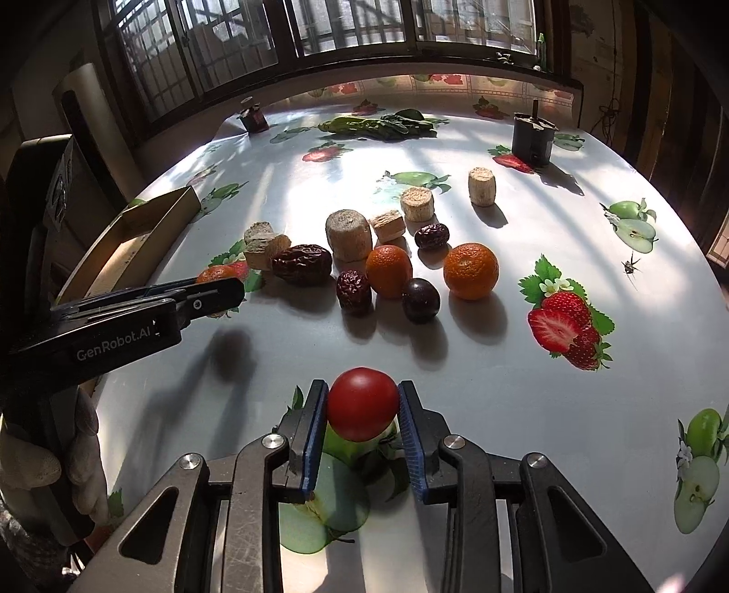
camera distance the large red date near (303, 264) minus the red cherry tomato near (362, 403): 0.076 m
the spot at pixel (153, 148) depth value: 1.263 m
point-to-point distance the large red date near (303, 264)–the dark plum near (420, 300): 0.080 m
